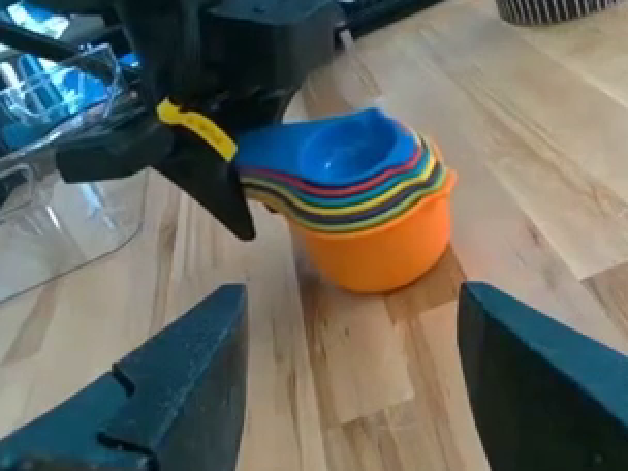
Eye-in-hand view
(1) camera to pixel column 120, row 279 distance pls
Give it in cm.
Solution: Close to 48.4 centimetres.
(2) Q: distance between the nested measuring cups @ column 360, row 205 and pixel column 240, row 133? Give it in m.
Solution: Roughly 0.090 metres.
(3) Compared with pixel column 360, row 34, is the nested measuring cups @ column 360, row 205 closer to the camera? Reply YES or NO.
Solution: YES
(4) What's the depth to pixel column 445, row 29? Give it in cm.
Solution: Somewhere near 63.7 centimetres.
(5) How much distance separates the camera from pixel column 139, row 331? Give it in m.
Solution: Depth: 0.419 metres.
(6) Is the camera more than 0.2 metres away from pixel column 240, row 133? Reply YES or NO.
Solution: YES
